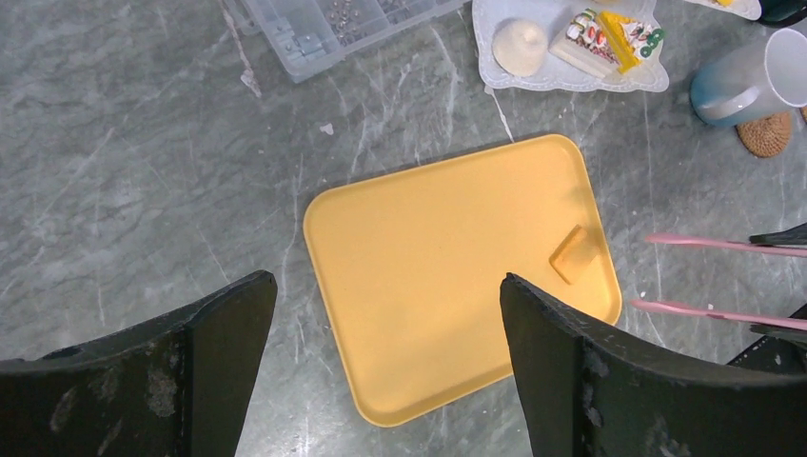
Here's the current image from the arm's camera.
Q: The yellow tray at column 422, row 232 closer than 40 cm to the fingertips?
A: Yep
